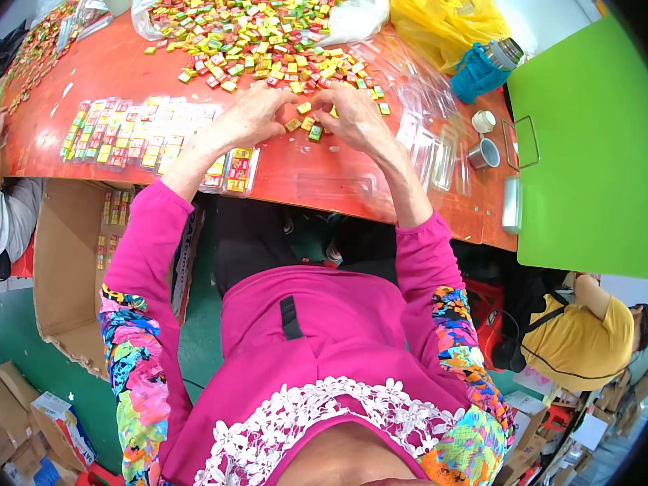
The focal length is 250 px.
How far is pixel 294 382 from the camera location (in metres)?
0.24

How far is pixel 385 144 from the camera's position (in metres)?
0.28

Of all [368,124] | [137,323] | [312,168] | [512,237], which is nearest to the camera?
[137,323]

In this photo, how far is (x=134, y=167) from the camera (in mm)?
310

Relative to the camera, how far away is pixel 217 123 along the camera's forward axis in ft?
0.77

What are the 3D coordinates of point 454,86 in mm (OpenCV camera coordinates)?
(309, -359, 433)

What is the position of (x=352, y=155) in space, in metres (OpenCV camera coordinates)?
(0.049, -0.146, 0.398)

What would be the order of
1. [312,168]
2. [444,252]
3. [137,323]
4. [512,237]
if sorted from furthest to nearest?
[512,237] > [312,168] > [444,252] > [137,323]

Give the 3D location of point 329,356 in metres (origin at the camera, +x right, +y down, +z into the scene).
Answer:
(0.008, 0.137, 0.280)

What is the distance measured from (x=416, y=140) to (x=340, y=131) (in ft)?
0.62

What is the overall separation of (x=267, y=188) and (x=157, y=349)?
0.27m

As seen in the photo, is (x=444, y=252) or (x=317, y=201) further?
(x=317, y=201)

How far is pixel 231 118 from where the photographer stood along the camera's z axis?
0.797 feet

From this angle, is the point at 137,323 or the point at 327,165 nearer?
the point at 137,323

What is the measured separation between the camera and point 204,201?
89.0 cm

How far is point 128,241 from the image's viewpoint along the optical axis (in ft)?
0.67

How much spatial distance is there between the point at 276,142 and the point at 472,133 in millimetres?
435

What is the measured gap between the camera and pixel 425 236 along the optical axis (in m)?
0.31

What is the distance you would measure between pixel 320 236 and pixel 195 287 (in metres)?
0.57

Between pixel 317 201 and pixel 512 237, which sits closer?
pixel 317 201

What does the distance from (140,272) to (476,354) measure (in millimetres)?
397

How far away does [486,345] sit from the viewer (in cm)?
73.1

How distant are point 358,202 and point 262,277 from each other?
0.726ft
